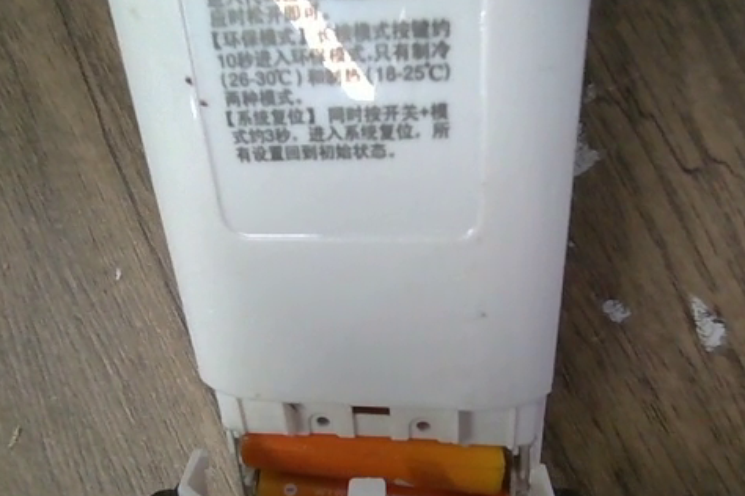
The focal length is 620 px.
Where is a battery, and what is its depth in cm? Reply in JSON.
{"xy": [426, 463], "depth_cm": 9.0}
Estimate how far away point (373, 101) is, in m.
0.066
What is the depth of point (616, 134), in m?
0.113
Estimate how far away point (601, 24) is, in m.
0.113
